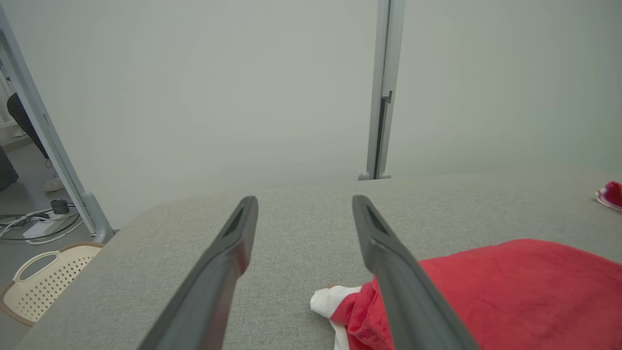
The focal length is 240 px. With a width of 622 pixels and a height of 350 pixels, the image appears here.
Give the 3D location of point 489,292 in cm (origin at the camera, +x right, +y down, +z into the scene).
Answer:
(14.3, 8.5, 18.5)

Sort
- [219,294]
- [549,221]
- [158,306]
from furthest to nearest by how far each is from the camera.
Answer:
[549,221], [158,306], [219,294]

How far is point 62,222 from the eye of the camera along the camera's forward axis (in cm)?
106.6

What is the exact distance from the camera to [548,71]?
2.239ft

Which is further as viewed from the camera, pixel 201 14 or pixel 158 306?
pixel 201 14

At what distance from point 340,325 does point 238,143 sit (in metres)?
0.653

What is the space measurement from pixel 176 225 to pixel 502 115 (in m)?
0.959

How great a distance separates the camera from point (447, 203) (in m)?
0.391

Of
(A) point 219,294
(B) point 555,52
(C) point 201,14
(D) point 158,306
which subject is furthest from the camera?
(B) point 555,52

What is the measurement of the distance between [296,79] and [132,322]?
64.4cm

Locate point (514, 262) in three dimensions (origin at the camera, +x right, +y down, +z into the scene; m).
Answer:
(0.178, 0.066, 0.200)

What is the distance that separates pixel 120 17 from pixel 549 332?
3.106ft

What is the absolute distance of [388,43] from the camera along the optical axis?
645mm

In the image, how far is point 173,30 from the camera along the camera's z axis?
0.600 metres

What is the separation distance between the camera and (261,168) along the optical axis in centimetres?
80.0

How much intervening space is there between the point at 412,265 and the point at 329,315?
0.174 metres

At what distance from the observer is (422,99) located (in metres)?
0.710

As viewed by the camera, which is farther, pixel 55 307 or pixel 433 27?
pixel 433 27

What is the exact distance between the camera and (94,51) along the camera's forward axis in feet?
1.981

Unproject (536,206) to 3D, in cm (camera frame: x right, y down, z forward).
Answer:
(36.6, 3.2, 37.1)

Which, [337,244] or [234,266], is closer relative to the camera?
[234,266]

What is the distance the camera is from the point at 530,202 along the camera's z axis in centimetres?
38.2

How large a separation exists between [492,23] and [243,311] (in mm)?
890
